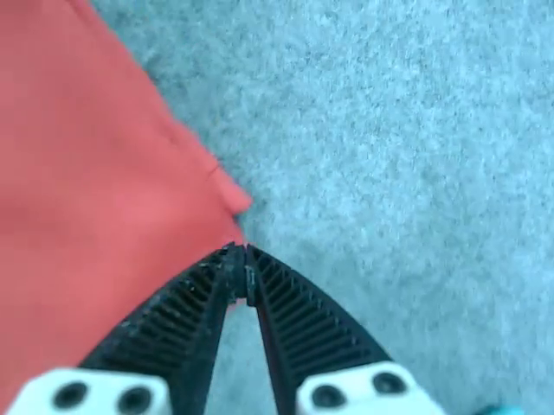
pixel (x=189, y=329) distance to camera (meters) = 0.093
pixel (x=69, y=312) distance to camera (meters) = 0.162
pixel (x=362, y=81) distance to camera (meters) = 0.174
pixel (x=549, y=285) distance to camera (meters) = 0.208
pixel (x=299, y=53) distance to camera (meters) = 0.168
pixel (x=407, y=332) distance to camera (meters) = 0.196
